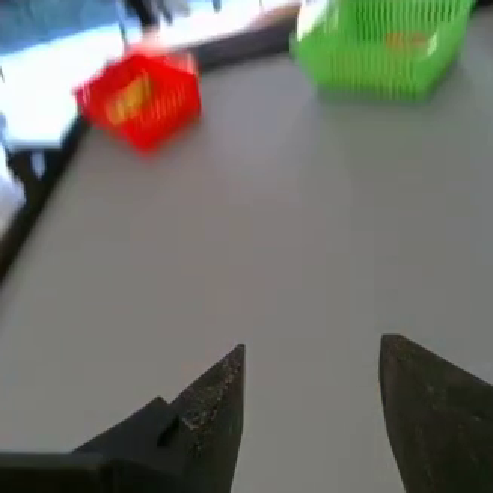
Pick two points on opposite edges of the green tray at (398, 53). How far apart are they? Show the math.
Physical span ≈ 16.5 cm
Edge pixels: (291, 48), (459, 48)
Span in pixels = 459 - 291 = 168 px
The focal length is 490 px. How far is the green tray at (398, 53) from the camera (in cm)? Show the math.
Distance from the camera = focal length * physical span / span in pixels = 490 * 16.5 / 168 = 48.1 cm
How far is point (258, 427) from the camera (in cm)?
30.4
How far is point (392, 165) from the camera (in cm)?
42.0
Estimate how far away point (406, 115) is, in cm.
45.8
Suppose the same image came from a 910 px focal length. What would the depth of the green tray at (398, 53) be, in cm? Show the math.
Distance from the camera = focal length * physical span / span in pixels = 910 * 16.5 / 168 = 89.4 cm
